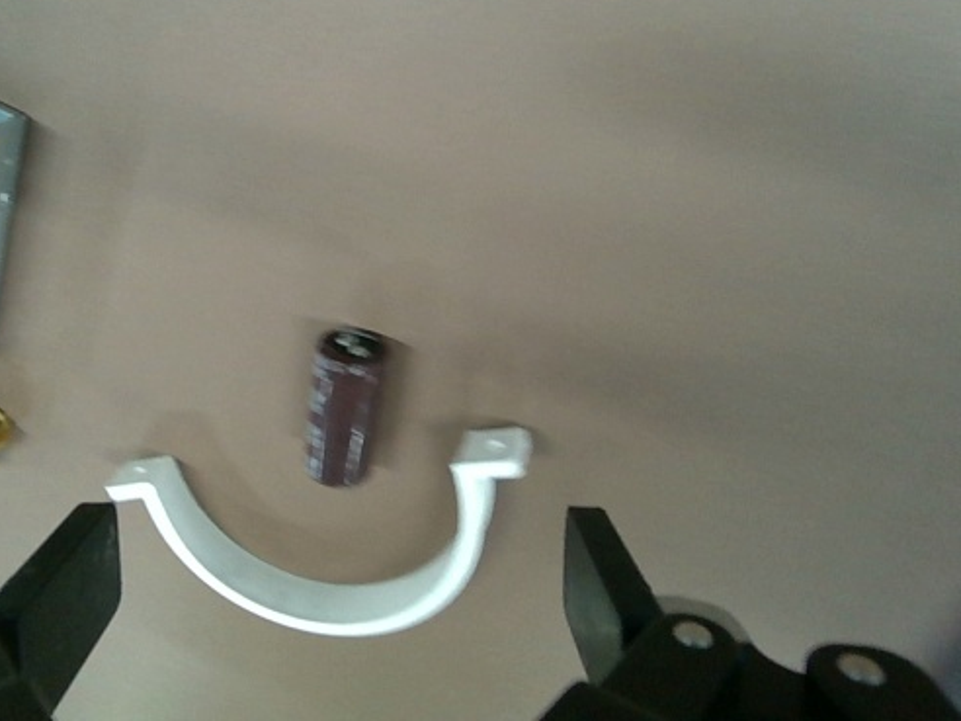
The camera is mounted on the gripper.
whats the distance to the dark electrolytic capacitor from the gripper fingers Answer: 138mm
